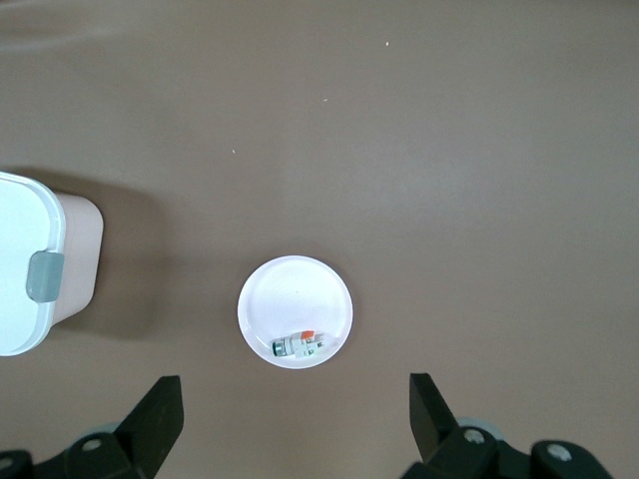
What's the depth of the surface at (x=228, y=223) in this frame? 0.630 meters
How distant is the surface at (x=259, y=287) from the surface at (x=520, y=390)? 0.459 meters
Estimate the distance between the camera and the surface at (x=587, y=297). 0.612 meters
